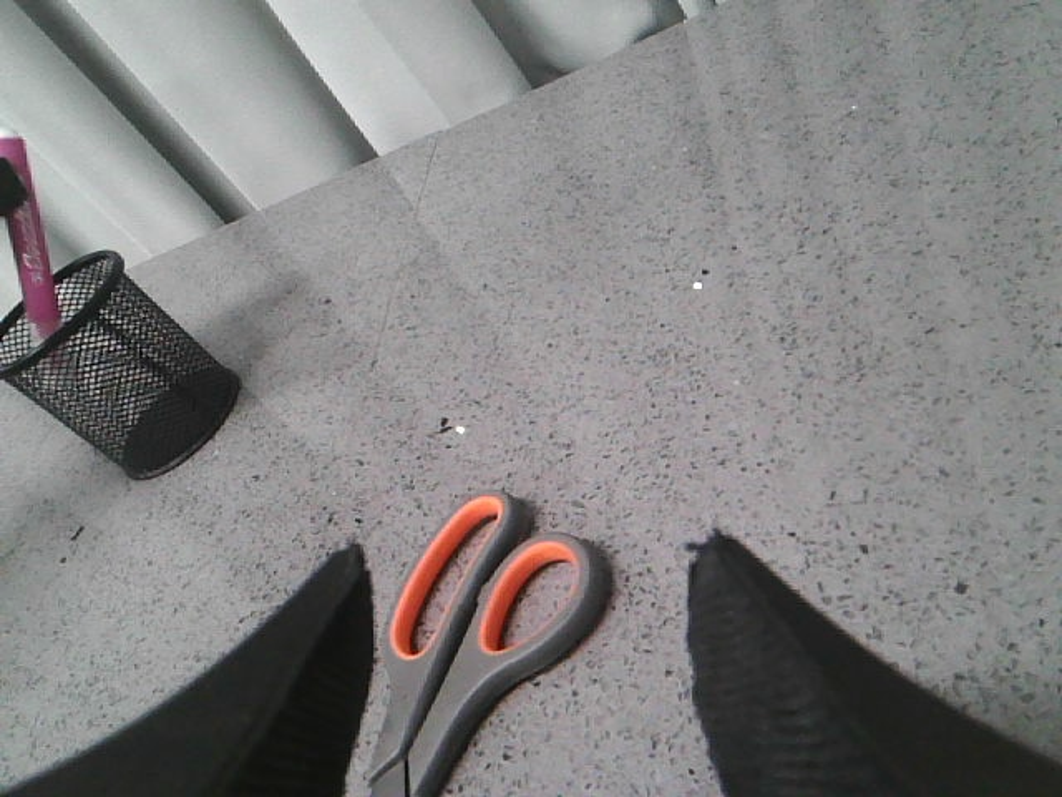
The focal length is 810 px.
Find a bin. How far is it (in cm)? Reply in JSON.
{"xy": [110, 377], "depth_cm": 42.5}
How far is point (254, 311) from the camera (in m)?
0.54
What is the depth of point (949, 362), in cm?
26.4
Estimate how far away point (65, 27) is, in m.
0.59
